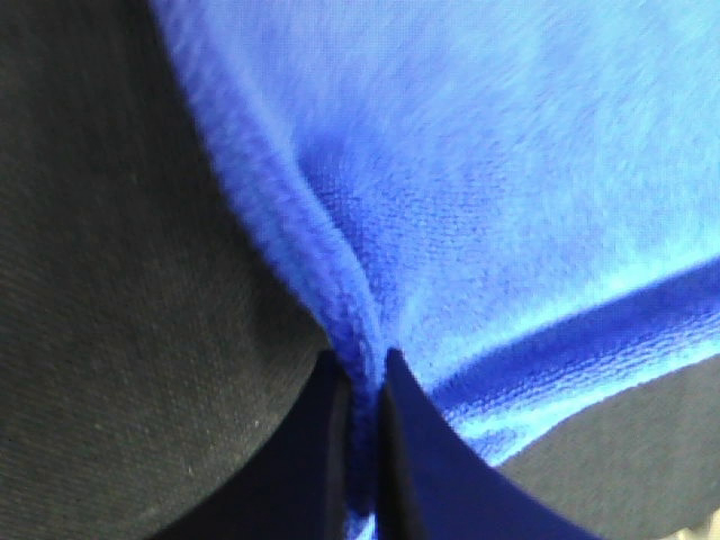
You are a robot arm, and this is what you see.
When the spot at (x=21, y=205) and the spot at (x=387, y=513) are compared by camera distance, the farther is the spot at (x=21, y=205).
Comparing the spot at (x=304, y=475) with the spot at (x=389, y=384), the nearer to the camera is the spot at (x=304, y=475).
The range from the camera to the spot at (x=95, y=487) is 13.5 centimeters.
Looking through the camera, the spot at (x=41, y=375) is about 12.0 centimeters away.
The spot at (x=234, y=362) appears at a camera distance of 13.8 centimeters.
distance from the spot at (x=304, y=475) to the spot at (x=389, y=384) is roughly 3.0 centimeters
